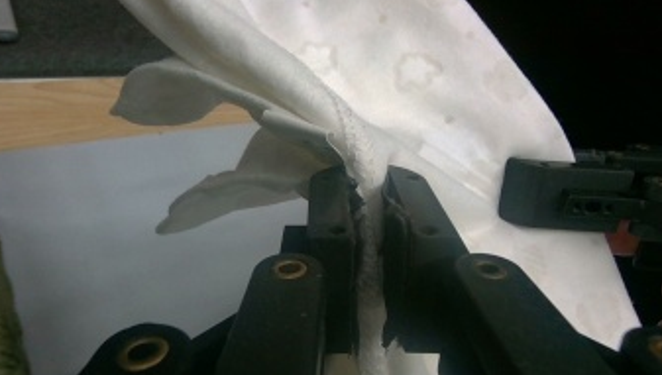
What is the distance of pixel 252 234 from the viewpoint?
0.360m

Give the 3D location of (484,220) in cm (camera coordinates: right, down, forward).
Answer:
(5.0, 1.1, 13.9)

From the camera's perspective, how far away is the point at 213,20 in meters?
0.100

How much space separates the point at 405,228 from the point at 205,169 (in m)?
0.323

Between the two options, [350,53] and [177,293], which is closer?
[350,53]

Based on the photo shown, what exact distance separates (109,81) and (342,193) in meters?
0.414

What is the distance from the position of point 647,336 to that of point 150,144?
380 millimetres

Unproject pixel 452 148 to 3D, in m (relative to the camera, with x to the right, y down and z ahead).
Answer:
(0.041, -0.013, 0.143)

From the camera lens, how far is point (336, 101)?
0.342ft

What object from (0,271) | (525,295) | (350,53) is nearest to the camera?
(525,295)

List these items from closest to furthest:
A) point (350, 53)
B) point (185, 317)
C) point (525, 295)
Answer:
point (525, 295) < point (350, 53) < point (185, 317)

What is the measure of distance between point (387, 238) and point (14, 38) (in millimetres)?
1473

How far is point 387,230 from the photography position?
3.70 inches

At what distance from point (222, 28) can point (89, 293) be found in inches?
9.83

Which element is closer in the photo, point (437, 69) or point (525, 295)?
point (525, 295)

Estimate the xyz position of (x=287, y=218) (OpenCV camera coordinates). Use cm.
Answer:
(-3.9, 2.8, 38.6)

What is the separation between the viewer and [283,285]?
6.9 cm

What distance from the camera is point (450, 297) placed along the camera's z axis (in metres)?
0.072

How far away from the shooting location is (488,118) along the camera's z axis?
0.476 ft

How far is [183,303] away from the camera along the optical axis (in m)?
0.302

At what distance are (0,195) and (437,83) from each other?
12.20 inches

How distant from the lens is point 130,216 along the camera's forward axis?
1.067 feet

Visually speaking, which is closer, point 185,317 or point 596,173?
point 596,173
